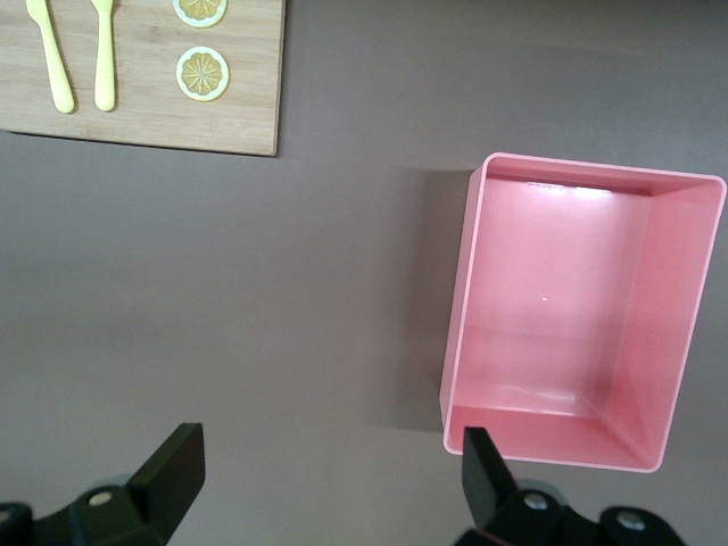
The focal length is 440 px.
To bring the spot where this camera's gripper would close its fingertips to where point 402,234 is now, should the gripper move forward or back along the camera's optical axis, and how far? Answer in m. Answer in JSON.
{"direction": "forward", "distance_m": 0.376}

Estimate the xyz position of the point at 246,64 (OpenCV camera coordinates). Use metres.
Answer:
(-0.138, -0.241, 0.501)

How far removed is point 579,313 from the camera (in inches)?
21.76

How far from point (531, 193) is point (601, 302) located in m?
0.164

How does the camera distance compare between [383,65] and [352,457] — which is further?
[352,457]

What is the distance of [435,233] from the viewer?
1.768 feet

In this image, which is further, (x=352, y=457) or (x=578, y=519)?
(x=352, y=457)

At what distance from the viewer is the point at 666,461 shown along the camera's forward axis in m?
0.583

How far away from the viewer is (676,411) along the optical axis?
0.571m

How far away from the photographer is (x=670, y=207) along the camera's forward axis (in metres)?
0.496

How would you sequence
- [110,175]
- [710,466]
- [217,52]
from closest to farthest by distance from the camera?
[217,52]
[110,175]
[710,466]

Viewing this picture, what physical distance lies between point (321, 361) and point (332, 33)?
39.5cm

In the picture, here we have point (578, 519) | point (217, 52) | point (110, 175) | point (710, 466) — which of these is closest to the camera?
point (578, 519)

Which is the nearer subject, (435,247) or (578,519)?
(578,519)

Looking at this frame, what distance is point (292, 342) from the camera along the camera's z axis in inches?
22.28

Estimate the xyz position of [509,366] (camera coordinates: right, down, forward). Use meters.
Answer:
(0.183, 0.119, 0.567)

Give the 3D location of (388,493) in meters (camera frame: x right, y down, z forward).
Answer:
(0.029, 0.299, 0.600)

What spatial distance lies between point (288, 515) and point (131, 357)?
0.304 m

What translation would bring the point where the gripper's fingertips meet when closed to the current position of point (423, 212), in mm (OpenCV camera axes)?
(80, -136, 371)

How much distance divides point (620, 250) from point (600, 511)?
35.9cm

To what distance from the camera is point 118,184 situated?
1.759 feet

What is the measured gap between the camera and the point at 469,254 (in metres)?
0.455

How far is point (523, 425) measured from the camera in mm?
541

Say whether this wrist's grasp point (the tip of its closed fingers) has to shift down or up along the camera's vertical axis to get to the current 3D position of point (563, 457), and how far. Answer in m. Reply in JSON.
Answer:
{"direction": "down", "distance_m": 0.143}

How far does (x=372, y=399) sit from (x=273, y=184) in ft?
0.989

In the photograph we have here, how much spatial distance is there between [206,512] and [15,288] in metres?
0.392

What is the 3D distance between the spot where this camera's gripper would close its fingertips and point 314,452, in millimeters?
467
